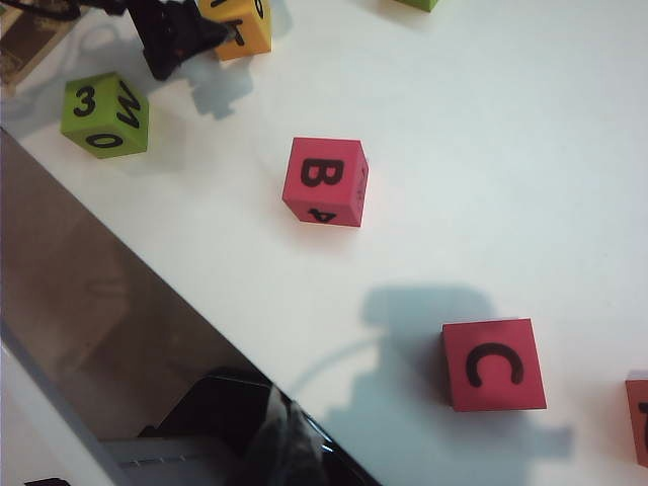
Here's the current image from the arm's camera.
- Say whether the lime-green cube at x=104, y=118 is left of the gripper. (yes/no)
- yes
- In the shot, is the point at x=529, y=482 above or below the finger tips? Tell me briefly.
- The point at x=529, y=482 appears below the finger tips in the shot.
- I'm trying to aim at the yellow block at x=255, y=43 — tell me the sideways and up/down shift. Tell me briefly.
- Correction is 6.6 centimetres left and 1.6 centimetres up.
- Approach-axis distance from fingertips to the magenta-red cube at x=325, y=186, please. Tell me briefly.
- Roughly 23.5 centimetres ahead of the tips.
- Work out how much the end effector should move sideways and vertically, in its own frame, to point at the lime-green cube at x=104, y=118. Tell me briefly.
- It's 18.4 centimetres left and 3.2 centimetres down.
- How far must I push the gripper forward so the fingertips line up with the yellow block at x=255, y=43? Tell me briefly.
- 38.6 centimetres along the approach axis.
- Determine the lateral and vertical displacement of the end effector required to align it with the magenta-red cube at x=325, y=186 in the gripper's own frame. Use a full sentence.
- It's 0.1 centimetres right and 5.5 centimetres down in the gripper's frame.
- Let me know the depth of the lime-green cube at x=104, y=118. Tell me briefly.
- Around 38.3 centimetres.
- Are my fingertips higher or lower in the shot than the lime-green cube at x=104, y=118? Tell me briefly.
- In the shot, the fingertips appear lower than the lime-green cube at x=104, y=118.
